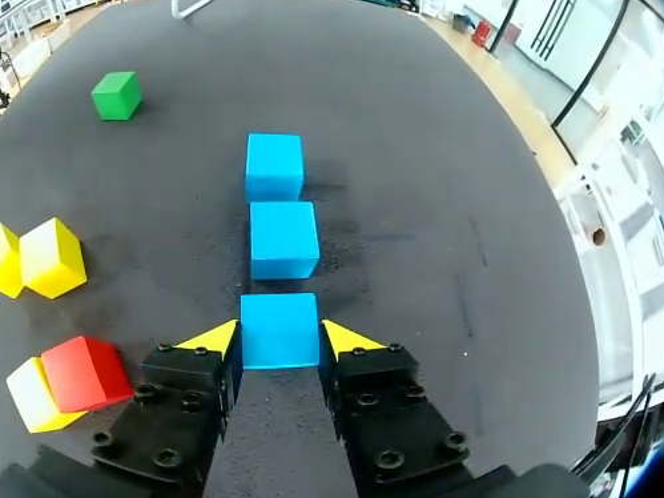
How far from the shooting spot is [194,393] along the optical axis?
68 mm

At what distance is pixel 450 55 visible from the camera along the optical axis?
0.34 meters

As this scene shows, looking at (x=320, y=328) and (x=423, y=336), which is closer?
(x=320, y=328)

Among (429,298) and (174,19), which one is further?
(174,19)

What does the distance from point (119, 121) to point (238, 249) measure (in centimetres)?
15.5

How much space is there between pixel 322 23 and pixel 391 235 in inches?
13.22

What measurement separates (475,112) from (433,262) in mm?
216

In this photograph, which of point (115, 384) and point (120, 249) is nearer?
point (115, 384)

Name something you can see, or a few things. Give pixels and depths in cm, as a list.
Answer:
- end blue cube (278, 318): 11.4 cm

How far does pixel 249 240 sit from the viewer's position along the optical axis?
0.14 m

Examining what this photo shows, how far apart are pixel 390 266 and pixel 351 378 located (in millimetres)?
86

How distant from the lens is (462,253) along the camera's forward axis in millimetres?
172

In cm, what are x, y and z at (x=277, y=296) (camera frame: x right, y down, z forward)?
(-2.3, 2.0, 11.8)

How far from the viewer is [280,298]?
0.386ft

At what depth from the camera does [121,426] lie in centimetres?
4.6

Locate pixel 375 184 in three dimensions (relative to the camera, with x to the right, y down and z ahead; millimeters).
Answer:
(29, -41, 179)

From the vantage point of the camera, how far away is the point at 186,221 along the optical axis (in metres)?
0.14

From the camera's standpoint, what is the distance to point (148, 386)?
6.4 centimetres
